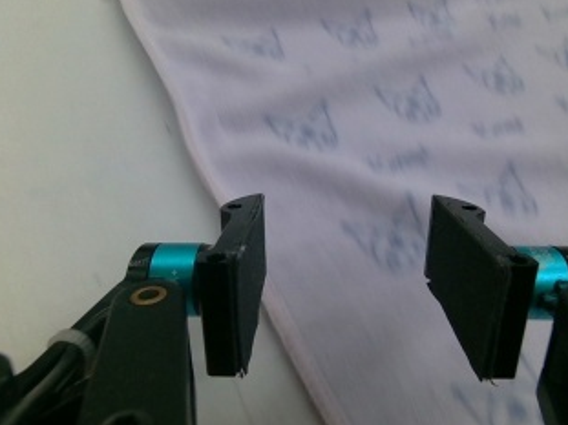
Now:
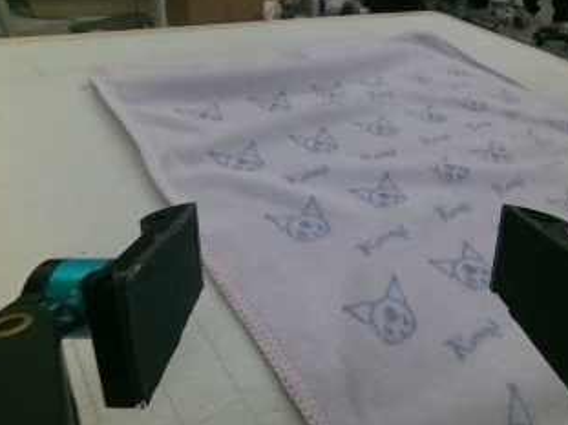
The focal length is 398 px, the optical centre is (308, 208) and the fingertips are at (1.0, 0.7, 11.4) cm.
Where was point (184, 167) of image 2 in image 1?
[230, 139]
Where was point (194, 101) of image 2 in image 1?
[246, 24]
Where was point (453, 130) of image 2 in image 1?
out of view
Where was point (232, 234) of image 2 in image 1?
[298, 258]
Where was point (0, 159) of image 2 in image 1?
out of view
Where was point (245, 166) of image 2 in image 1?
[312, 141]
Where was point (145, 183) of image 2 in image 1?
[180, 162]
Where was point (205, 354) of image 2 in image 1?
out of view
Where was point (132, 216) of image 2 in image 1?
[162, 215]
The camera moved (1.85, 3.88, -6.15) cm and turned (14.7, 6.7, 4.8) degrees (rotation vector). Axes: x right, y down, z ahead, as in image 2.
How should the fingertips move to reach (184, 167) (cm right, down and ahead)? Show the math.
Match in image 1: (230, 139)
Lens distortion: small
Without the rotation = (230, 139) rotated by (-14.7, -6.7, -4.8) degrees = (180, 250)
Shift in y = 250 − 167 = 83 px
Pixels from centre = 250 − 208 = 42 px
Depth = (focal length × move down − pixels from centre × move ahead) / shift = (398 × 3.88 − 42 × (-6.15)) / 83 = (1544.24 − (-258.3)) / 83 = 1802.54 / 83 = 21.7 cm
Right of the camera = (x − centre x) × depth / focal length = (184 − 308) × 21.7 / 398 = -6.8 cm
Down from the camera = (y − centre y) × depth / focal length = (167 − 208) × 21.7 / 398 = -2.2 cm
Offset = (right, down, depth) − fingertips = (-6.8, -2.2, 21.7) − (1.0, 0.7, 11.4) = (-7.8, -2.9, 10.3) cm
Between the fingers? no
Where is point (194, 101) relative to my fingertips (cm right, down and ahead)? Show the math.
Match in image 1: (246, 24)
Lens distortion: small
Without the rotation = (246, 24) rotated by (-14.7, -6.7, -4.8) degrees = (193, 141)
Shift in y = 141 − 101 = 40 px
Pixels from centre = 141 − 208 = -67 px
Depth = (focal length × move down − pixels from centre × move ahead) / shift = (398 × 3.88 − (-67) × (-6.15)) / 40 = (1544.24 − 412.05) / 40 = 1132.19 / 40 = 28.3 cm
Right of the camera = (x − centre x) × depth / focal length = (194 − 308) × 28.3 / 398 = -8.1 cm
Down from the camera = (y − centre y) × depth / focal length = (101 − 208) × 28.3 / 398 = -7.6 cm
Offset = (right, down, depth) − fingertips = (-8.1, -7.6, 28.3) − (1.0, 0.7, 11.4) = (-9.1, -8.3, 16.9) cm
Between the fingers? no
